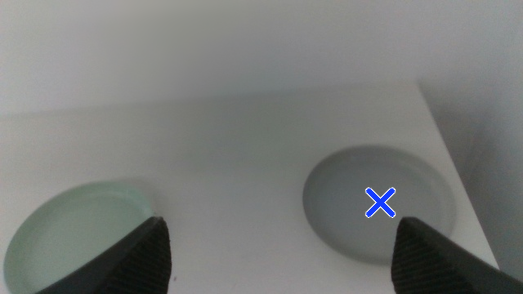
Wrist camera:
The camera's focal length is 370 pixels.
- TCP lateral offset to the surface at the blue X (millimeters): 145 right
